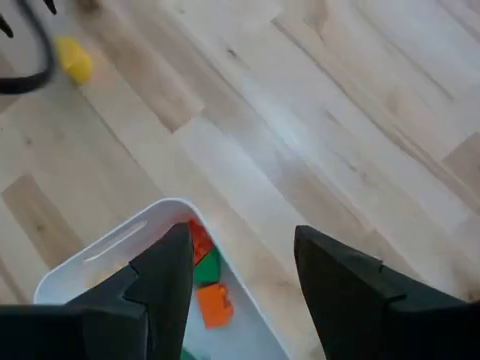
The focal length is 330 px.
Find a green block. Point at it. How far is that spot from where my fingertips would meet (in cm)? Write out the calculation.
Where the fingertips would meet: at (249, 238), depth ≈ 10.9 cm
Green block: at (207, 268), depth ≈ 27.6 cm
Ahead = object depth − fingertip depth = 27.6 − 10.9 = 16.7 cm
Right of the fingertips ≈ -1.9 cm
Down from the fingertips ≈ 5.4 cm
Straight-line distance = √(ahead² + right² + down²) = √(16.7² + (-1.9)² + 5.4²) = 17.7 cm
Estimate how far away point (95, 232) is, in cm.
32.2
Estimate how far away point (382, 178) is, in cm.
30.4
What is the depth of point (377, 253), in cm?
29.4
